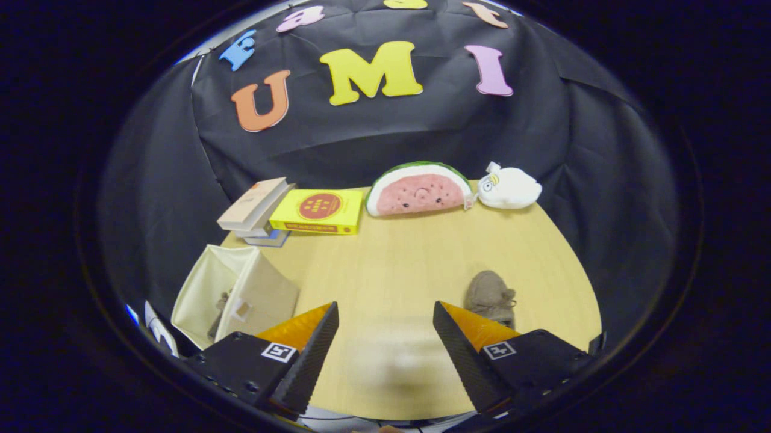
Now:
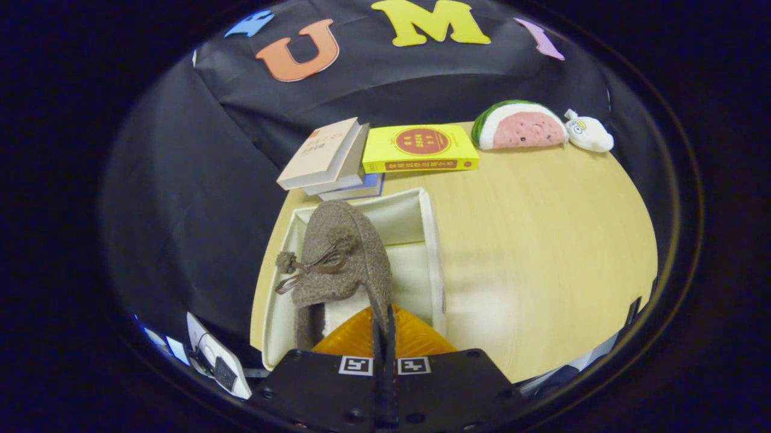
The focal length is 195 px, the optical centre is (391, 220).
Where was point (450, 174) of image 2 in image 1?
[334, 237]
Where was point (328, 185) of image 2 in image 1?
[247, 232]
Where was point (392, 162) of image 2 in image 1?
[289, 223]
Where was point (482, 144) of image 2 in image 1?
[370, 210]
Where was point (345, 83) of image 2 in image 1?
[288, 142]
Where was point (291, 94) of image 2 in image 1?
[249, 143]
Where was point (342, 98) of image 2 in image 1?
[284, 155]
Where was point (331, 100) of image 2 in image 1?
[277, 155]
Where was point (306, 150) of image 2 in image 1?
[243, 200]
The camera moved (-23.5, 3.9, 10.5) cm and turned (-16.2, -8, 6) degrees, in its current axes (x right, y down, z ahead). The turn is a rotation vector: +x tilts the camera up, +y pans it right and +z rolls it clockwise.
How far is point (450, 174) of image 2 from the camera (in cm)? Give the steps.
In image 1: (334, 237)
Lens distortion: too large to triangulate
Depth ≈ 44.4 cm
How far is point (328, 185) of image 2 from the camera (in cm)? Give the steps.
In image 1: (247, 232)
Lens distortion: too large to triangulate
Depth ≈ 43.1 cm
